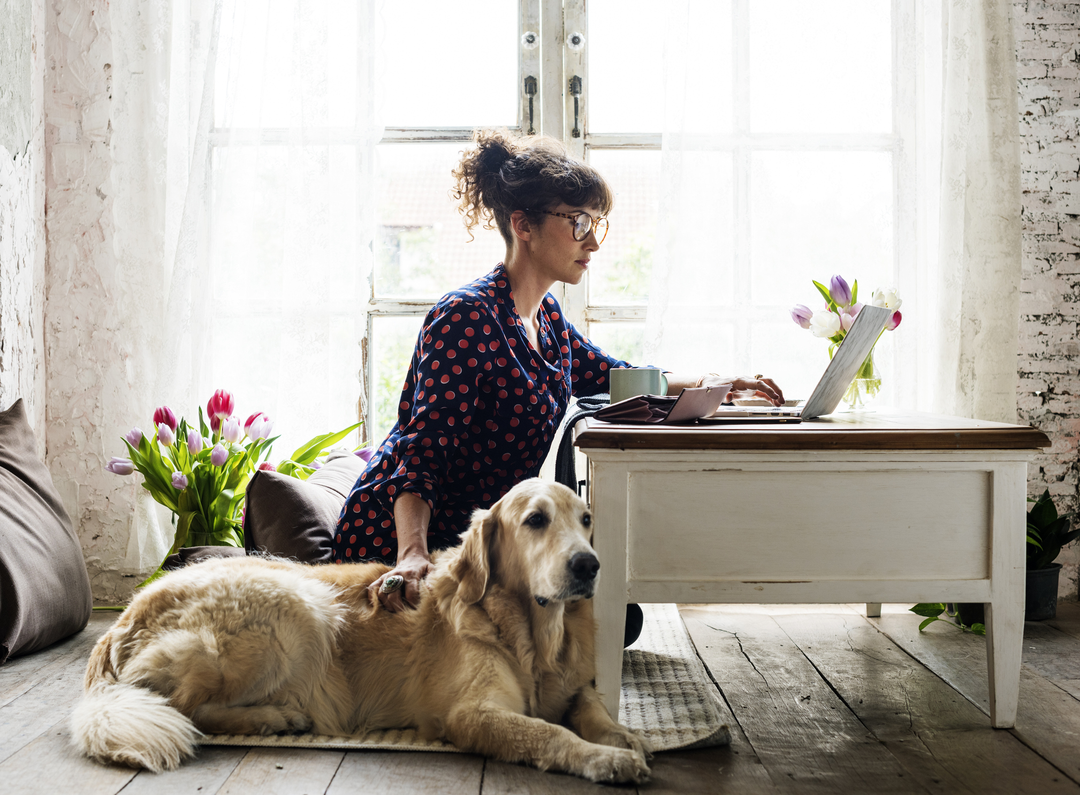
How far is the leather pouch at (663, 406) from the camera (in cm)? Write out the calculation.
Edges: (594, 416), (723, 400)
Real span: about 26.5 cm
Span in the image = sqrt((723 - 594)^2 + (416 - 400)^2) = 130 px
Focal length: about 840 px
Depth = focal length * real span / span in the image = 840 * 26.5 / 130 = 171.2 cm
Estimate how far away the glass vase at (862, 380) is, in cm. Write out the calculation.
Edges: (872, 352), (843, 401)
Real span: about 15.9 cm
Span in the image = sqrt((872 - 843)^2 + (401 - 352)^2) = 57 px
Depth = focal length * real span / span in the image = 840 * 15.9 / 57 = 234.3 cm
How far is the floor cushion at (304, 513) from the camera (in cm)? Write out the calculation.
Edges: (246, 550), (364, 461)
Real span: about 36.6 cm
Span in the image = sqrt((364 - 246)^2 + (550 - 461)^2) = 148 px
Depth = focal length * real span / span in the image = 840 * 36.6 / 148 = 207.7 cm
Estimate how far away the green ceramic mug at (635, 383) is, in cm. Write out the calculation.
Edges: (610, 385), (667, 383)
Real span: about 14.3 cm
Span in the image = sqrt((667 - 610)^2 + (385 - 383)^2) = 57 px
Depth = focal length * real span / span in the image = 840 * 14.3 / 57 = 210.7 cm
